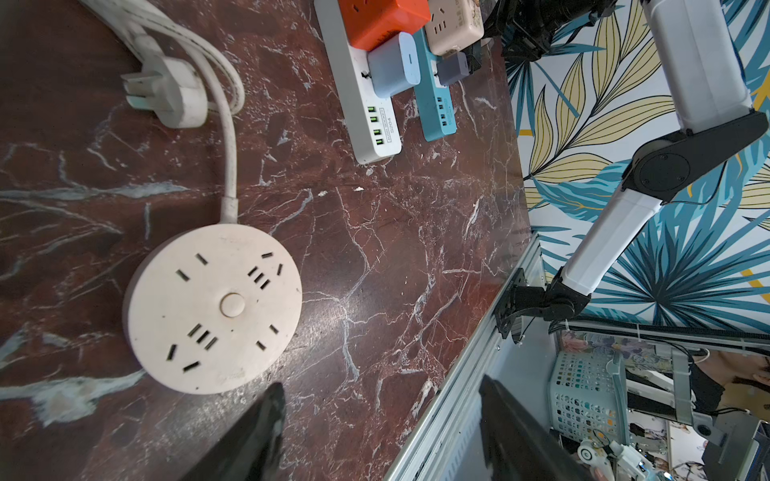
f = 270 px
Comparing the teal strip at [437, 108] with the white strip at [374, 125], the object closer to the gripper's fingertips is the white strip.
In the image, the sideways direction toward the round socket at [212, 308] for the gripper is left.
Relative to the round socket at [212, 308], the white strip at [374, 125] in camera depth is farther.
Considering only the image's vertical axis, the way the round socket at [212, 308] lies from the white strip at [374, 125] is down.
